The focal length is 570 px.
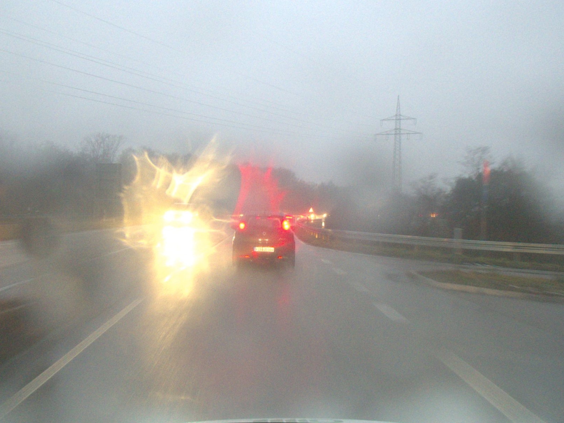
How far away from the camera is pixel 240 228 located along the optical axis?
45.2 feet

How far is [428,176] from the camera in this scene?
1124 inches

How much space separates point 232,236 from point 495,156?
10151mm

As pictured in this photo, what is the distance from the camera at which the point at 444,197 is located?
1172 inches

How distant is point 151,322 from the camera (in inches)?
288

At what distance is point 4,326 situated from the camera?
6.40 meters

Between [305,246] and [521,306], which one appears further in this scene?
[305,246]

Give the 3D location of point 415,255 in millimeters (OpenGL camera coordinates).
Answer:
(4989, -1550, -21488)

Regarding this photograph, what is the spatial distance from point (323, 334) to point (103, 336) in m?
2.65

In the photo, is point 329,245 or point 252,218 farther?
point 329,245

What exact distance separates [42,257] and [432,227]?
2118 centimetres

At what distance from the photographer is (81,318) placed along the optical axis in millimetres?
7325

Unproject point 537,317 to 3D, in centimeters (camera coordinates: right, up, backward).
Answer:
(404, -159, -910)

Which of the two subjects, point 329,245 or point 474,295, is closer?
point 474,295

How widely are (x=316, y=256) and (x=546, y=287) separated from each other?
4.99 m

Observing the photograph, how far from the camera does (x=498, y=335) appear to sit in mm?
7453

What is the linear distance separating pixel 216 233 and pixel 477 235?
14.1m

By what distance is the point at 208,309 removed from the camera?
8462 mm

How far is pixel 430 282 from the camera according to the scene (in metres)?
12.8

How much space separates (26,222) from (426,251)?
17.0 m

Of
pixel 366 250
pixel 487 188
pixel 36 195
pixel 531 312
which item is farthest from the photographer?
pixel 36 195

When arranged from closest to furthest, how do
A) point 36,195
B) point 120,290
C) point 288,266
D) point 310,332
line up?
point 310,332, point 120,290, point 288,266, point 36,195

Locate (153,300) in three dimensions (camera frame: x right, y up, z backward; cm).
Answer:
(-210, -139, -923)
